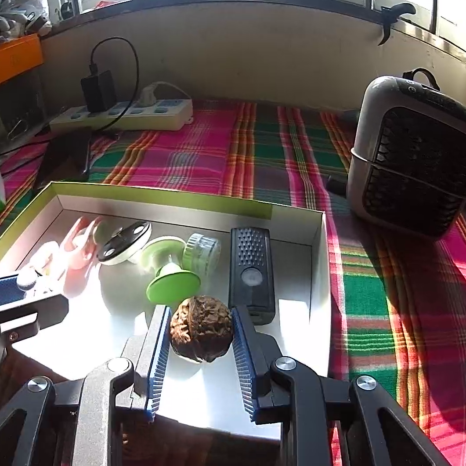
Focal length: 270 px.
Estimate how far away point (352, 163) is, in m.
0.195
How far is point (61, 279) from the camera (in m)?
0.192
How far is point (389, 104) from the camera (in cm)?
13.5
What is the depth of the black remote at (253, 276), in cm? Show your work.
True span ~ 2.6 cm
Edges: (229, 276), (272, 276)
Span in pixels = 272 - 229 = 43 px
Depth = focal length * true span / span in pixels = 270 * 2.6 / 43 = 16.3 cm
